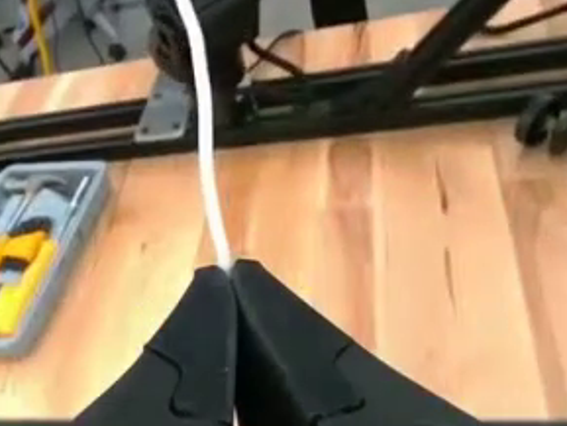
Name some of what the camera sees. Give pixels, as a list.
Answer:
- single cord (220, 256)

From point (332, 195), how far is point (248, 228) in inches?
2.85

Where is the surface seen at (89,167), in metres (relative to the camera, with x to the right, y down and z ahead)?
(-0.180, -0.042, 0.570)

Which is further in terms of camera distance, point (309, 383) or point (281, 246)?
point (281, 246)

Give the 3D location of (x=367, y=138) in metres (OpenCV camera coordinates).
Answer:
(0.070, -0.064, 0.566)

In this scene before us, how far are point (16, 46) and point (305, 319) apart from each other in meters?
2.867

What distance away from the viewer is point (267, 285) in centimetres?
9.7

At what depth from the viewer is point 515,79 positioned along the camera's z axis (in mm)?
569

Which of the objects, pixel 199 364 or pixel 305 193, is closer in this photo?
pixel 199 364

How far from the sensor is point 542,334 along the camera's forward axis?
40.7cm

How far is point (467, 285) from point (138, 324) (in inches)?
9.03

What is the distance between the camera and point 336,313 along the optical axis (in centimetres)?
44.3

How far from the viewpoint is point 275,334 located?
3.10 inches

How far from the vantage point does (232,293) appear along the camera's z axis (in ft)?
0.306

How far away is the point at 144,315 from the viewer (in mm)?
471

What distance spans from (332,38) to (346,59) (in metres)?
0.047

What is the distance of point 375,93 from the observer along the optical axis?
0.551 meters
